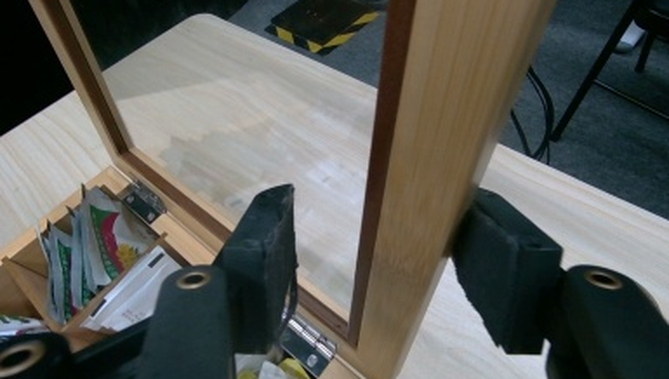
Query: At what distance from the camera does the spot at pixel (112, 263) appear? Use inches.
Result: The depth is 8.7 in.
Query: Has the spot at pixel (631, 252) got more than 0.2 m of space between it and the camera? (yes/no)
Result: yes
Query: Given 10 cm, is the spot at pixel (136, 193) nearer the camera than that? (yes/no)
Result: no
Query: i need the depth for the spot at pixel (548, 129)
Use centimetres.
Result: It's 110.8 cm away.
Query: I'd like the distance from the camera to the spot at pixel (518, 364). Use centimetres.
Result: 23.0 cm, roughly.
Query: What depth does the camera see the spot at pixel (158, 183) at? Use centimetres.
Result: 23.0 cm or so.
